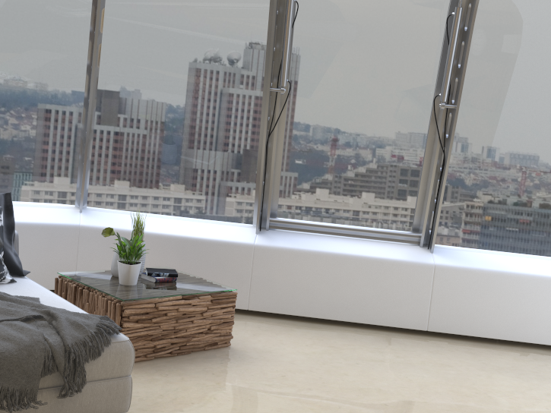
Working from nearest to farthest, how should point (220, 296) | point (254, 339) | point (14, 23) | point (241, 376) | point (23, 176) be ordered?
point (241, 376), point (220, 296), point (254, 339), point (14, 23), point (23, 176)

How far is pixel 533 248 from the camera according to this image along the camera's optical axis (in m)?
6.17

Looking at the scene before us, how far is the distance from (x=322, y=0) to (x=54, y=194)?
3.00 m

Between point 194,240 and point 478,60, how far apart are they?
9.31ft

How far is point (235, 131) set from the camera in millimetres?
6011

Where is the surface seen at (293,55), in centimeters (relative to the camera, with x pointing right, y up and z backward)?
(15, 129, -573)

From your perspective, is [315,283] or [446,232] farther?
[446,232]

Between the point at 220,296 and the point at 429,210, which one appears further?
the point at 429,210

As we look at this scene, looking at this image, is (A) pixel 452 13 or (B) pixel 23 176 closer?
(A) pixel 452 13

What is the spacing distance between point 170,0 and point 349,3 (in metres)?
1.50

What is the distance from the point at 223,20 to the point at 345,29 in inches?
40.7

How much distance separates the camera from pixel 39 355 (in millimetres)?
3032

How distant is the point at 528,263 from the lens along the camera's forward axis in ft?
19.3

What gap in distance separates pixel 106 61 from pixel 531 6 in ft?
11.8

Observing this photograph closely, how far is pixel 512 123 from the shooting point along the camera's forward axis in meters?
5.79

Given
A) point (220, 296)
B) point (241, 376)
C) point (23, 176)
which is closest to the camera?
point (241, 376)

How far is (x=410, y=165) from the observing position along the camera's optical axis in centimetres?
599

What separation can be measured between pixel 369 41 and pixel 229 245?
2096 millimetres

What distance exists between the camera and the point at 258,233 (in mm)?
6001

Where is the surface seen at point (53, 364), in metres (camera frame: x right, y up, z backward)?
(-1.02, -0.73, -3.10)

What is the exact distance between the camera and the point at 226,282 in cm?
583

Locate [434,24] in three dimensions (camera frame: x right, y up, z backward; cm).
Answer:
(131, 150, -556)

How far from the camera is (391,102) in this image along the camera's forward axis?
5807 mm
